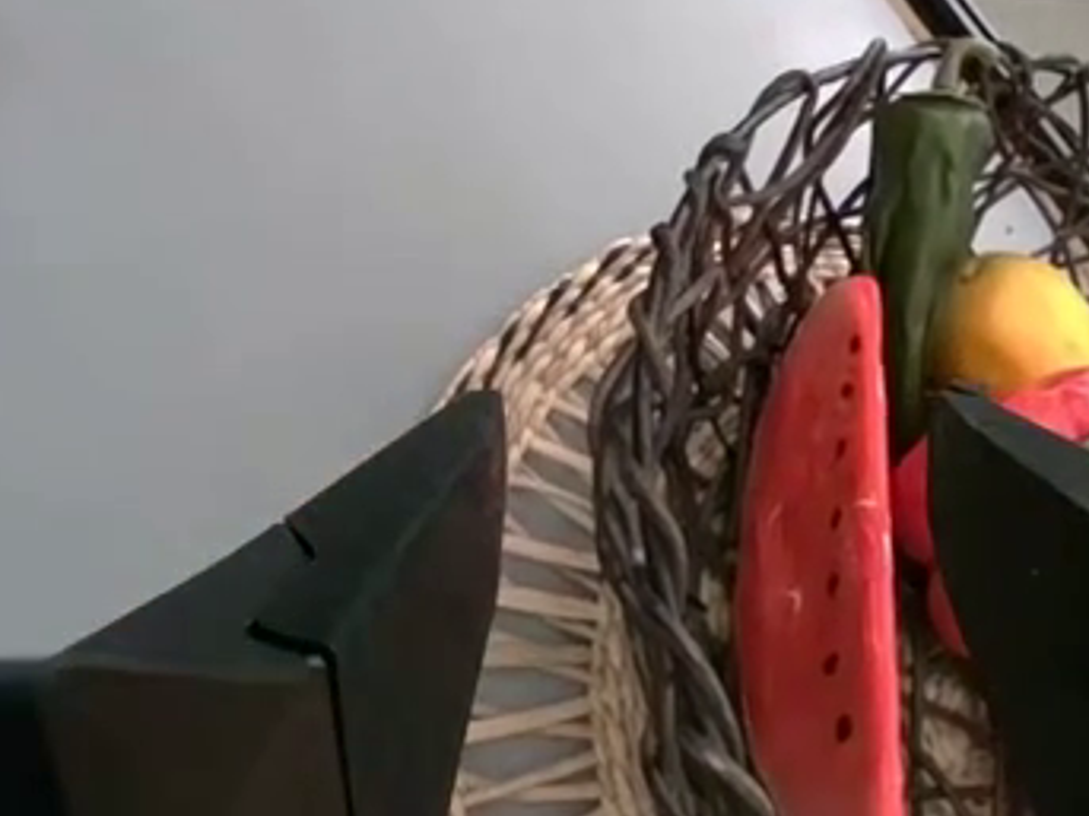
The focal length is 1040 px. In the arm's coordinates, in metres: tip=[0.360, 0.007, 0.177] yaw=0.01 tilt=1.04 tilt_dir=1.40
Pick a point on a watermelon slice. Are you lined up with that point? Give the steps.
Watermelon slice: pixel (814, 604)
Spot straight below the gripper: (450, 790)
Offset right in the picture ≈ 0.070 m
Offset up in the picture ≈ 0.032 m
Picture right, in the arm's axes = (cos(yaw), sin(yaw)) = (cos(0.01), sin(0.01)) = (1.000, 0.010)
Picture up, in the arm's axes = (-sin(yaw), cos(yaw)) = (-0.010, 1.000)
Move = offset right * picture right + offset up * picture up = 0.070 * (1.000, 0.010) + 0.032 * (-0.010, 1.000) = (0.070, 0.033) m
Goal = tip + move = (0.360, 0.007) + (0.070, 0.033) = (0.430, 0.040) m
Distance to move = sqrt(0.070^2 + 0.033^2) = 0.077 m
Lined up (within 0.02 m)? 0.077 >= 0.02, so no
